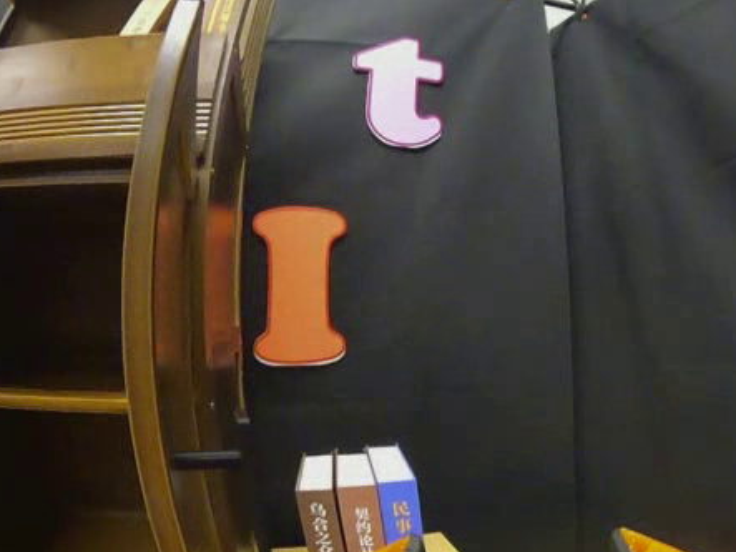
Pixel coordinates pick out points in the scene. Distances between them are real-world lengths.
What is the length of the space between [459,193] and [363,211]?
207 mm

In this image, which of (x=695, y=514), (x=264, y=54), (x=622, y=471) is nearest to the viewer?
(x=695, y=514)

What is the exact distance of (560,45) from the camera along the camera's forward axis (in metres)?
1.235

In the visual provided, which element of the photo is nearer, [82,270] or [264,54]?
[82,270]

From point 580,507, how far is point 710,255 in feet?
2.257

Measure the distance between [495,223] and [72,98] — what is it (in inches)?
33.70

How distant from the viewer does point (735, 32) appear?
27.02 inches

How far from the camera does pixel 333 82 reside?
107.0cm

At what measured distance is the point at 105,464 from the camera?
2.478 feet

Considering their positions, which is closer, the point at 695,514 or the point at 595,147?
the point at 695,514

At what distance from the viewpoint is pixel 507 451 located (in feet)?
3.310

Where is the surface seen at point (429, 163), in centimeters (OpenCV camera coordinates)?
(12.2, -26.5, 108.3)

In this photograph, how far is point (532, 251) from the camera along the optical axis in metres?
1.078

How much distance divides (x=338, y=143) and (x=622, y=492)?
988mm

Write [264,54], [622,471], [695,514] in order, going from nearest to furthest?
[695,514] < [622,471] < [264,54]

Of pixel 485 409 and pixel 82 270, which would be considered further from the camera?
pixel 485 409

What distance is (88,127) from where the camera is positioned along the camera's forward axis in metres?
0.435

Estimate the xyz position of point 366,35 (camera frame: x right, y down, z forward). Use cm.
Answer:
(-3.2, -61.6, 110.7)

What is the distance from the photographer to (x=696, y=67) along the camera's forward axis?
2.599 ft

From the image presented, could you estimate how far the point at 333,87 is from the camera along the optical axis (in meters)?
1.070

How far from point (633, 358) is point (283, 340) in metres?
0.678

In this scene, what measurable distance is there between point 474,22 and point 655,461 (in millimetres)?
1196

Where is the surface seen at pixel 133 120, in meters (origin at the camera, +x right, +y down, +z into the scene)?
(-0.225, -0.159, 0.445)
